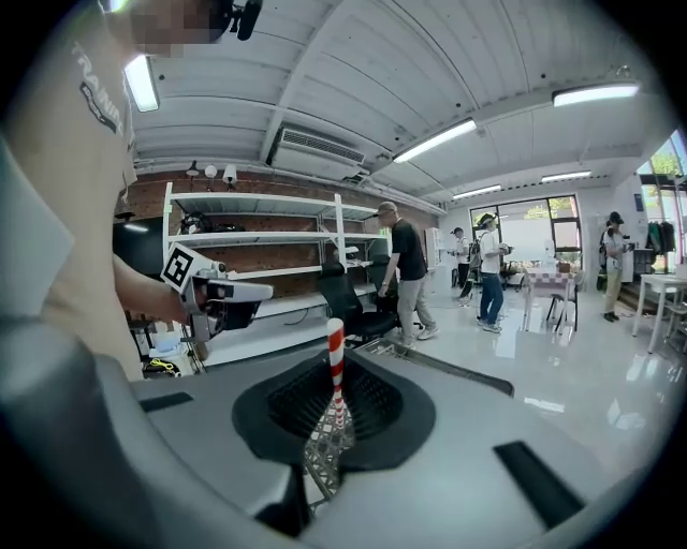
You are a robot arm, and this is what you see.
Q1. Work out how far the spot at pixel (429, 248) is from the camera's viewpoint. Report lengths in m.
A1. The camera is separated from the spot at pixel (429, 248) by 4.571 meters.

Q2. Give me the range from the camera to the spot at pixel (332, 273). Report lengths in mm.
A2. In camera coordinates, the spot at pixel (332, 273) has a depth of 1692 millimeters.

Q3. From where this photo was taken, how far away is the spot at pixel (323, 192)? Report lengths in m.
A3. The range from the camera to the spot at pixel (323, 192) is 2.740 meters.

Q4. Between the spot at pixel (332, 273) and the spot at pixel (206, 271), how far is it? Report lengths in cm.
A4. As the crow flies, the spot at pixel (206, 271) to the spot at pixel (332, 273) is 147.5 centimeters.

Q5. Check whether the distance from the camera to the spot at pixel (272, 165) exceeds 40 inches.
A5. yes

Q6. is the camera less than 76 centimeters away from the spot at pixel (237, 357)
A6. no

